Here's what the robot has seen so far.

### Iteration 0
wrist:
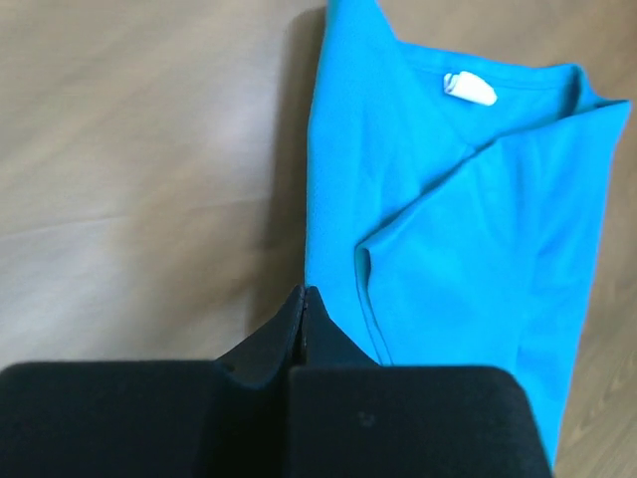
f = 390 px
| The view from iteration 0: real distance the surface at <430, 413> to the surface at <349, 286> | 0.158m |
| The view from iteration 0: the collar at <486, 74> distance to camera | 0.212m |

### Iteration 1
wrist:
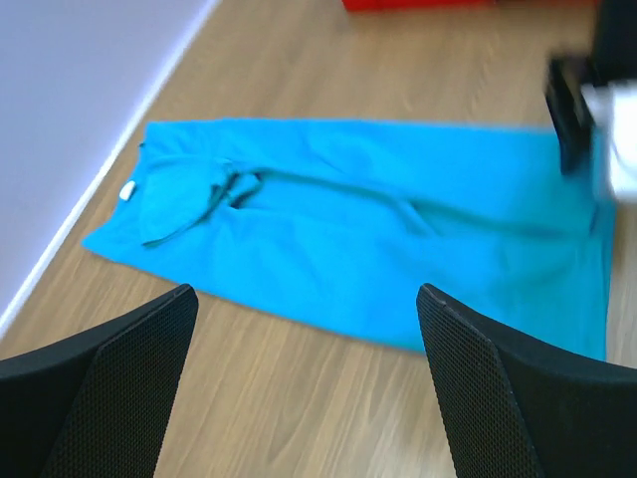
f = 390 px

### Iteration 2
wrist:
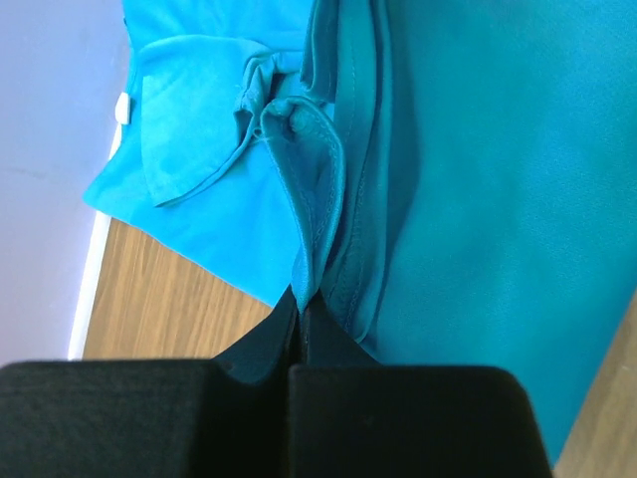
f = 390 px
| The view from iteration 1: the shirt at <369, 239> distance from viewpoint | 0.372m |

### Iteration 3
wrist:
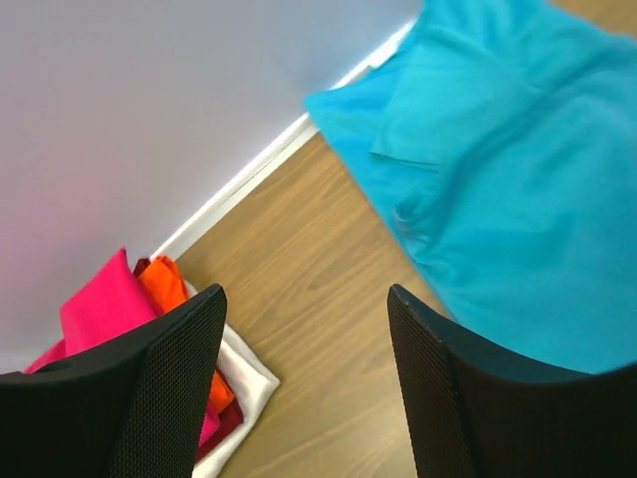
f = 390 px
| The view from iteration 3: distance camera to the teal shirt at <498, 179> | 0.304m |
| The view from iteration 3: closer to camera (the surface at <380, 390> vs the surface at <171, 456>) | The surface at <171, 456> |
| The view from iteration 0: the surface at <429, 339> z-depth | 0.216m |
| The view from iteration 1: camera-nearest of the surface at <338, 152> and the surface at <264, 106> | The surface at <338, 152> |
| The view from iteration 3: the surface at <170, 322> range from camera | 0.105m |
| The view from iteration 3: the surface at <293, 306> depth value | 0.385m |
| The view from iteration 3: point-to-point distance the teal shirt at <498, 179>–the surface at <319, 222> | 0.168m |
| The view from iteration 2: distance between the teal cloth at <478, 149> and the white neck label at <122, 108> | 0.340m |
